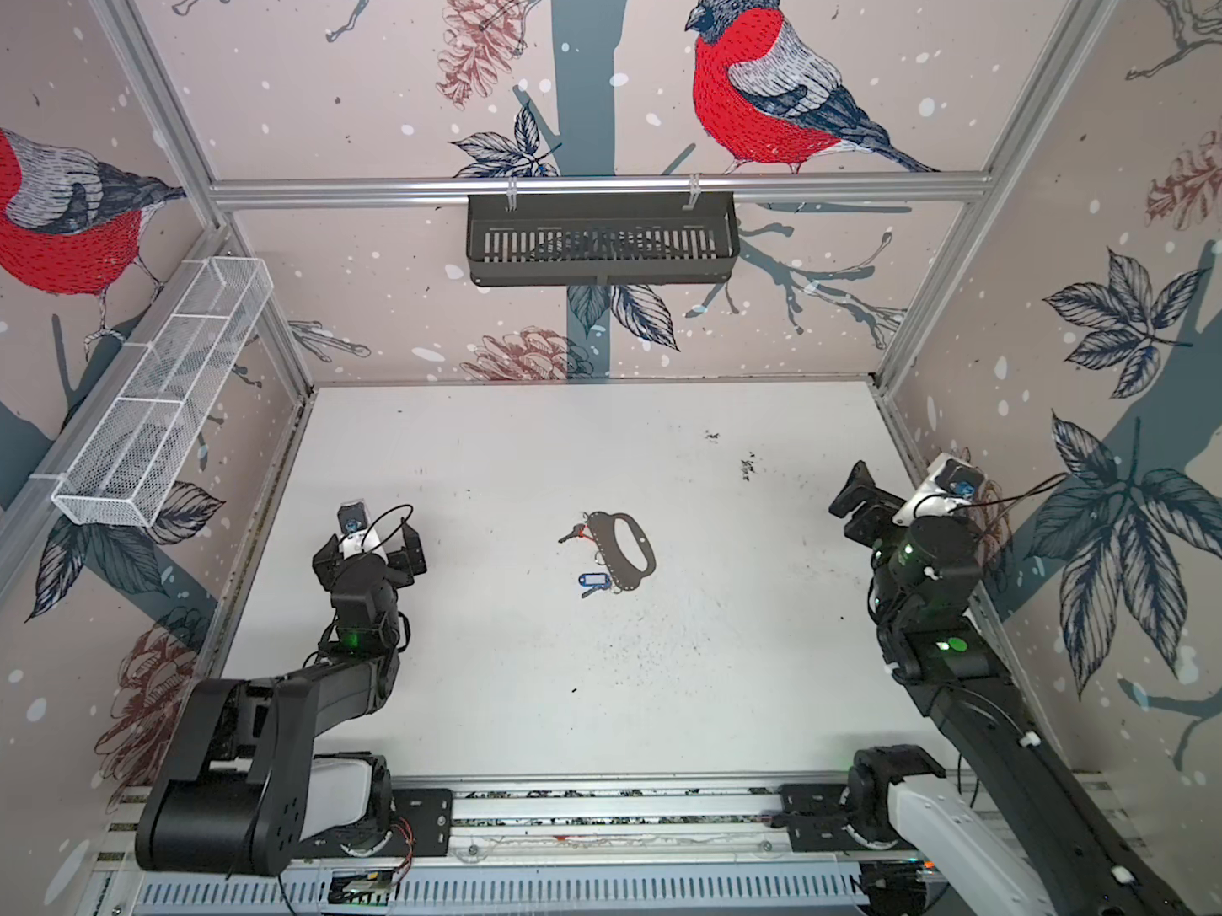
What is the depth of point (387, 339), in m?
1.223
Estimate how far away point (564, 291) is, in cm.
114.3
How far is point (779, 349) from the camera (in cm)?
124.5
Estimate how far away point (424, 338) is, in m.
1.224
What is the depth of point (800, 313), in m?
1.178
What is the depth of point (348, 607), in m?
0.677
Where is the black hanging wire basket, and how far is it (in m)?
(560, 239), 1.107 m
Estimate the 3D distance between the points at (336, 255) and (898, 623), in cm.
100.6
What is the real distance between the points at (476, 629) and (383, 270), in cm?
65.1
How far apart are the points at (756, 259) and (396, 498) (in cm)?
76.7
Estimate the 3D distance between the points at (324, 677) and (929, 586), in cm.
56.5
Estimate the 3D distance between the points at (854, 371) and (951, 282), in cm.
25.7
